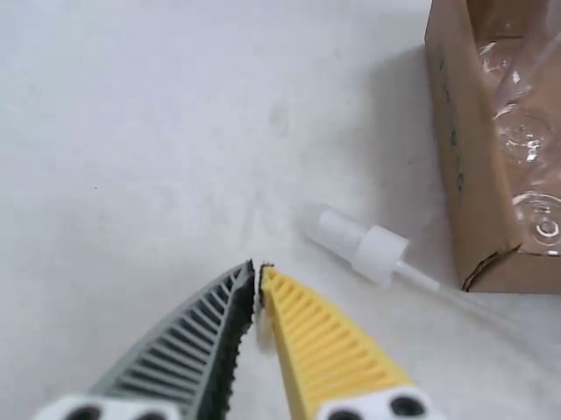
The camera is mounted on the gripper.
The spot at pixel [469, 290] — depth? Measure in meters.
About 0.165 m
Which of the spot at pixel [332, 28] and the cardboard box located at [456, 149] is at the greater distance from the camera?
The spot at pixel [332, 28]
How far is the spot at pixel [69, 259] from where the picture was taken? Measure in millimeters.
About 200 mm
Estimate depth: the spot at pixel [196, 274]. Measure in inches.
About 7.3 in
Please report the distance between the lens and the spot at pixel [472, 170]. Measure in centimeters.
About 15.8 cm
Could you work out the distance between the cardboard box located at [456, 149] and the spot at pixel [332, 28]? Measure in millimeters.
About 124 mm
